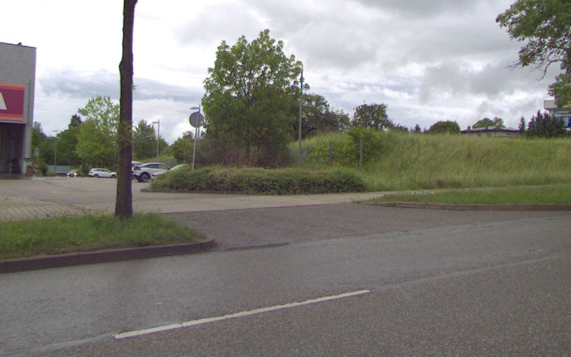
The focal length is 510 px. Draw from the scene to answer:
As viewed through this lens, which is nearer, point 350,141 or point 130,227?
point 130,227

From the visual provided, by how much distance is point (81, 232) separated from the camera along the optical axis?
7.89 meters

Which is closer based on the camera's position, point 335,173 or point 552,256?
point 552,256

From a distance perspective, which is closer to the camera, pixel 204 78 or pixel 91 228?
pixel 91 228

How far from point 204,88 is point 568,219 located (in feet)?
49.4

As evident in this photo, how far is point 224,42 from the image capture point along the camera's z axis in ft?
72.0

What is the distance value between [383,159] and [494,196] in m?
10.4

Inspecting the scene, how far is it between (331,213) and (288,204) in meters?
1.21

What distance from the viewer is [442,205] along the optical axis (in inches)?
567

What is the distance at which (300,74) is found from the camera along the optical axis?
2302cm

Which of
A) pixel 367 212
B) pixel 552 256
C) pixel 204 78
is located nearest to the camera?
pixel 552 256

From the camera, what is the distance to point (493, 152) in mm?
30395

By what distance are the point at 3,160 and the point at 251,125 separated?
39569 mm

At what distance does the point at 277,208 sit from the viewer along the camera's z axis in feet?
39.7

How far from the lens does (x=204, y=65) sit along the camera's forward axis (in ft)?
74.8

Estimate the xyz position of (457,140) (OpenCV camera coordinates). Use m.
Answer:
(9.75, -2.17, 30.41)

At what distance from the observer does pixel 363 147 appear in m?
26.7

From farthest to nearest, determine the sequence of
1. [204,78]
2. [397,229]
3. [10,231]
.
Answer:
[204,78], [397,229], [10,231]

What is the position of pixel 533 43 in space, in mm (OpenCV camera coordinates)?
(10833, -5764, 23482)

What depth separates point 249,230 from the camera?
30.8 feet

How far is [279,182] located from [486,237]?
7.89 meters

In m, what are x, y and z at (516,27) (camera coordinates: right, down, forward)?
(9.22, -5.90, 21.34)

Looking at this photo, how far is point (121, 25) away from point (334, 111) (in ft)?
196
